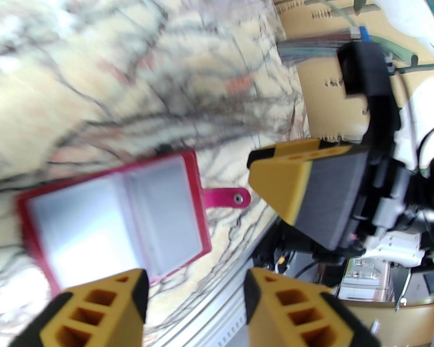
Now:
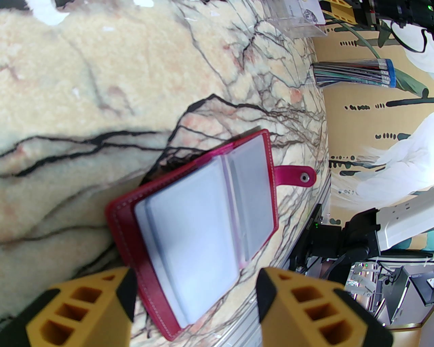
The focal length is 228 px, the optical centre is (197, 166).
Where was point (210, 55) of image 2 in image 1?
[81, 84]
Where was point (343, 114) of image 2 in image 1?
[325, 92]
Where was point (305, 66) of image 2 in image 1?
[260, 48]
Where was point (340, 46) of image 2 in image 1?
[311, 19]
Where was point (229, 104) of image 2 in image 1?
[109, 125]
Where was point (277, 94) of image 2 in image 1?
[199, 91]
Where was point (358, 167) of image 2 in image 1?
hidden
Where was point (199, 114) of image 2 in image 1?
[67, 146]
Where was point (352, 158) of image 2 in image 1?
[339, 138]
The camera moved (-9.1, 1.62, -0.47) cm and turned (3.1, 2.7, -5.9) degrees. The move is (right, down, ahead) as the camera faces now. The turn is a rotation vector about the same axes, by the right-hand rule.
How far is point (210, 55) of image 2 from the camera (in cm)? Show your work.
Match in image 1: (81, 84)
Lens distortion: too large to triangulate
Estimated depth ≈ 14.1 cm
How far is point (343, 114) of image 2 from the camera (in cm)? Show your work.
Match in image 1: (325, 92)
Lens distortion: too large to triangulate
Estimated depth ≈ 52.4 cm
